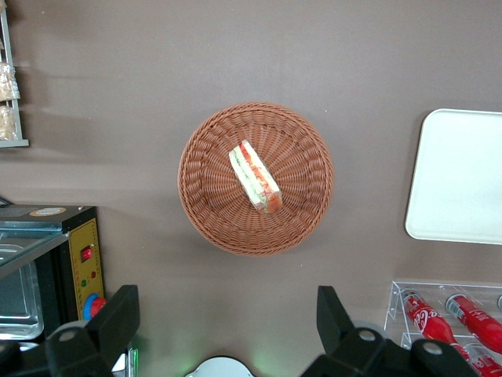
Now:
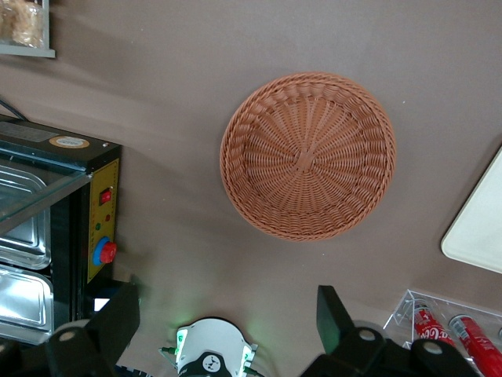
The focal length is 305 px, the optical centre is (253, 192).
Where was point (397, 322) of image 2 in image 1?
[392, 317]
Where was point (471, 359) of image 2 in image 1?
[472, 335]
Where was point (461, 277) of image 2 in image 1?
[438, 256]
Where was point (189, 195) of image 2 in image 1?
[164, 237]
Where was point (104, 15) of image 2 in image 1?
[64, 102]
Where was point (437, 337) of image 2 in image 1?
[427, 318]
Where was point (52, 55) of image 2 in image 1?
[26, 143]
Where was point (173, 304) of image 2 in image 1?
[174, 351]
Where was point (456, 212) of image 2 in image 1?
[407, 194]
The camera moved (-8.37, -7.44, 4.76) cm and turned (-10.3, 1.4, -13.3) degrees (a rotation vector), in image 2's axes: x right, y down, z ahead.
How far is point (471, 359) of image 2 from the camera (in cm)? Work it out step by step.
Match in image 1: (472, 335)
Lens distortion: small
Without the rotation = (472, 335) rotated by (10.3, -1.4, 13.3) degrees = (416, 312)
Disparity in x = 416 - 471 = -55 px
Pixels from centre = 416 - 253 = 163 px
Depth = (focal length × move right - pixels from centre × move ahead) / disparity = (305 × (-8.37) - 163 × 4.76) / (-55) = (-2552.85 - 775.88) / (-55) = -3328.73 / (-55) = 60.5 cm
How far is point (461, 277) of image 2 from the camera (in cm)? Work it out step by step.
Match in image 1: (438, 256)
Lens distortion: small
Without the rotation = (438, 256) rotated by (10.3, -1.4, 13.3) degrees = (410, 238)
Disparity in x = 410 - 461 = -51 px
Pixels from centre = 410 - 253 = 157 px
Depth = (focal length × move right - pixels from centre × move ahead) / disparity = (305 × (-8.37) - 157 × 4.76) / (-51) = (-2552.85 - 747.32) / (-51) = -3300.17 / (-51) = 64.7 cm
